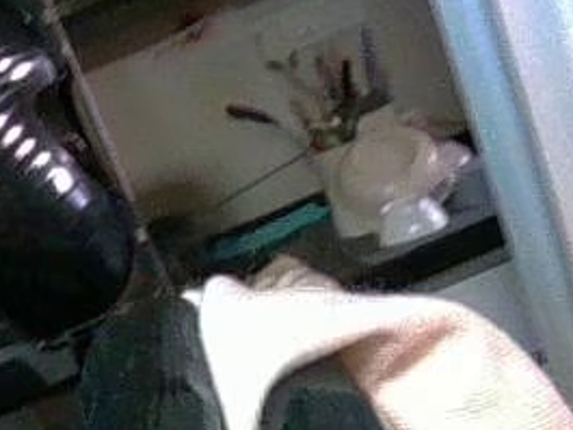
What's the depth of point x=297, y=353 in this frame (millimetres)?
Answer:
about 84 mm
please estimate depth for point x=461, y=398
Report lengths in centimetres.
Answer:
about 9.3 cm
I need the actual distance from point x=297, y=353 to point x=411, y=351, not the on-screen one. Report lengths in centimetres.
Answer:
about 1.4 cm
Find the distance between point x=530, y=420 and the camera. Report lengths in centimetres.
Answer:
about 9.3 cm
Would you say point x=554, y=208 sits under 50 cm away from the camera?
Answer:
yes
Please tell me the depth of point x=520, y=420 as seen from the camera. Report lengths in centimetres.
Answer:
about 9.3 cm
